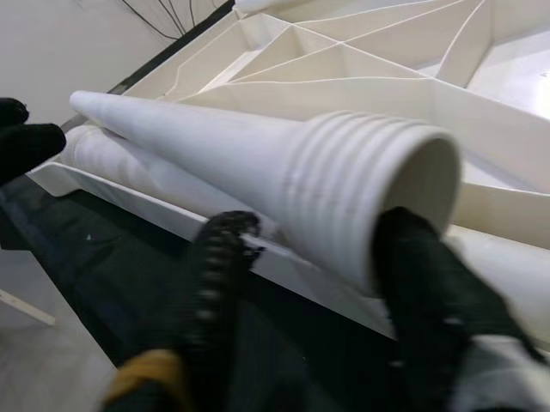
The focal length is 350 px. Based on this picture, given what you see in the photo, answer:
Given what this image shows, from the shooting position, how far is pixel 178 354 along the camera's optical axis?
0.061 m

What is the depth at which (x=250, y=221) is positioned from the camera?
86 mm

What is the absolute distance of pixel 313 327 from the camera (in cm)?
15.3

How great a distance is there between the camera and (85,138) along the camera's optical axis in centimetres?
28.4

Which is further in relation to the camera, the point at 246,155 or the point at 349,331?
the point at 349,331

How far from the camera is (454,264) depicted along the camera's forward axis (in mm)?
67

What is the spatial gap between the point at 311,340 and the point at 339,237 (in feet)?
0.296

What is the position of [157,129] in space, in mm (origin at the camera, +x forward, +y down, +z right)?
(157, -33, -53)

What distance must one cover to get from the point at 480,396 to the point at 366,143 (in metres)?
0.051

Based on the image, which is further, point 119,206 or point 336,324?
point 119,206

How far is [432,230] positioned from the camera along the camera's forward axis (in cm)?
7.4

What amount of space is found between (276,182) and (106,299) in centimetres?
18.8

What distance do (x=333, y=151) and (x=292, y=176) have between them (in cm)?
1.2

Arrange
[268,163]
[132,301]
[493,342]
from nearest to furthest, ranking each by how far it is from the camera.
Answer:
[493,342] < [268,163] < [132,301]

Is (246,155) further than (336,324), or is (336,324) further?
(336,324)

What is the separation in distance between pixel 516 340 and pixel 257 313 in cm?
12.3

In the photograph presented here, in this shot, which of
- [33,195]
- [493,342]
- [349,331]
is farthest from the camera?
[33,195]

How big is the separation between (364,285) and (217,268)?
0.033 meters

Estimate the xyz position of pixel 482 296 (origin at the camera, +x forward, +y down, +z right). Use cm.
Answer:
(6.4, 1.7, 3.8)

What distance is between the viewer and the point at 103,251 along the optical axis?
0.861ft

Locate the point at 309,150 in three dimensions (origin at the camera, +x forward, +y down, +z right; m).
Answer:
(0.082, -0.012, 0.008)

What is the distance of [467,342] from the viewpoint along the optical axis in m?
0.062

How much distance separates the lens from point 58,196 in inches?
14.32
